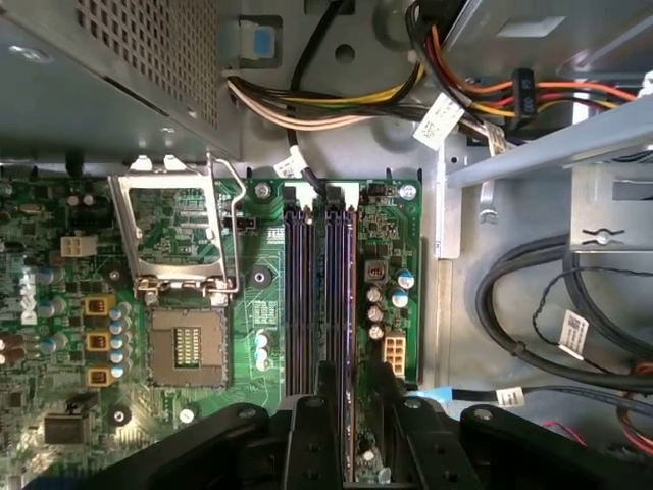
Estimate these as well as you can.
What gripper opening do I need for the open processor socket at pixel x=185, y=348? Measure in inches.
Approximately 1.6 inches
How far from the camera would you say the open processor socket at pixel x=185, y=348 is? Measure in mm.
Approximately 206 millimeters
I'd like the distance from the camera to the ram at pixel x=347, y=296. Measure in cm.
Approximately 19.4 centimeters
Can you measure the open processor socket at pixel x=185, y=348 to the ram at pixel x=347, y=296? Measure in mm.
Approximately 88 millimeters
